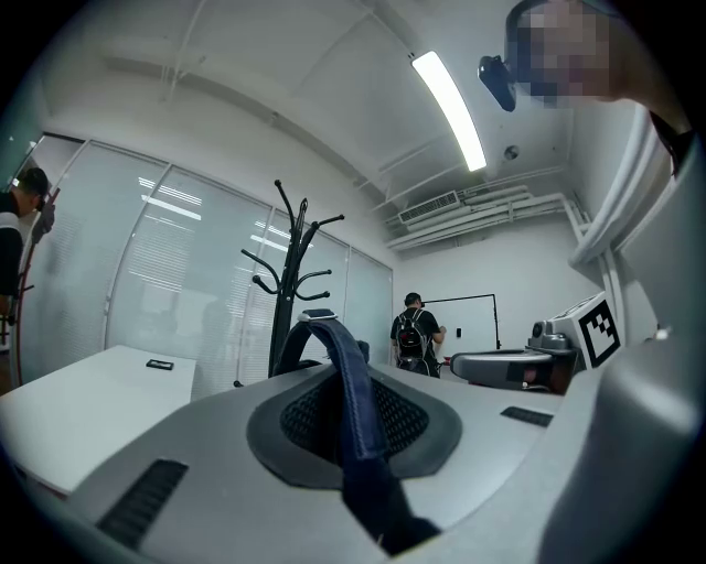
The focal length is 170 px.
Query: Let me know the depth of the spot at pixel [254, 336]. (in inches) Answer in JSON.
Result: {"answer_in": 47.7}
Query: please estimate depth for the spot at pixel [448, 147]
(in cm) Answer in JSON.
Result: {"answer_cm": 155.4}
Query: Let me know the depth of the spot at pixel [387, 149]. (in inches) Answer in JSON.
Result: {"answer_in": 70.7}
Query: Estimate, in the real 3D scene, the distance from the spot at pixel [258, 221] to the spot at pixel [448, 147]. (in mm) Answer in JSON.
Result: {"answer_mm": 2348}
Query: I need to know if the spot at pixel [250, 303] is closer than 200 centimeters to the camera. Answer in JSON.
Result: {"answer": true}
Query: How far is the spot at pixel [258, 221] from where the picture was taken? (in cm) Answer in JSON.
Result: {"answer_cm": 138.1}
